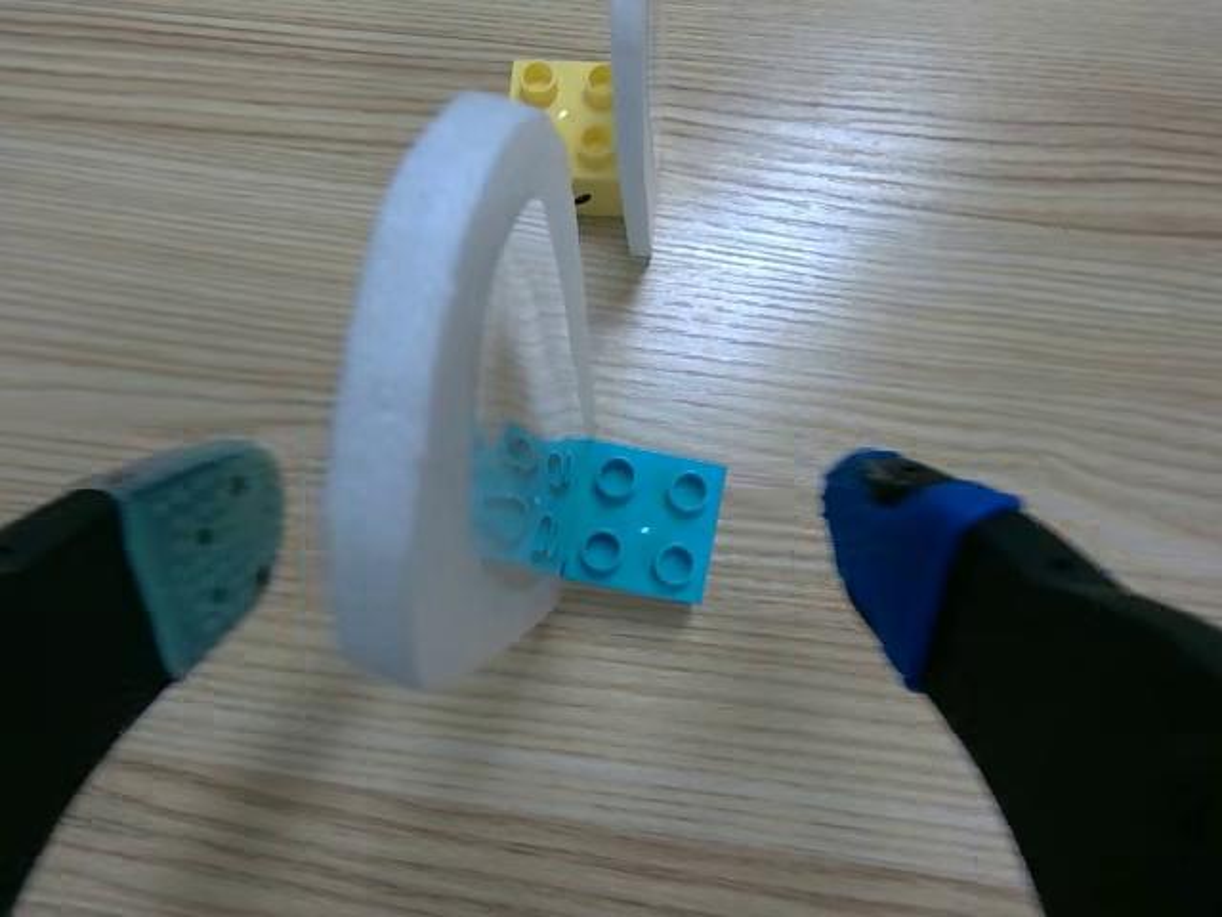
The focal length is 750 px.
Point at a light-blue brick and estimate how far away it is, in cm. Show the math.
Location: (631, 518)
Edge pixels: (578, 581), (606, 442)
Size in pixels = √((606 - 578)² + (581 - 442)²) = 142 px
Actual size ≈ 3.2 cm
Distance from the camera = focal length · actual size / size in pixels = 750 · 3.2 / 142 = 16.9 cm
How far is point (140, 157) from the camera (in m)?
0.21
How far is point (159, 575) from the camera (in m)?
0.09
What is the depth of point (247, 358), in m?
0.20
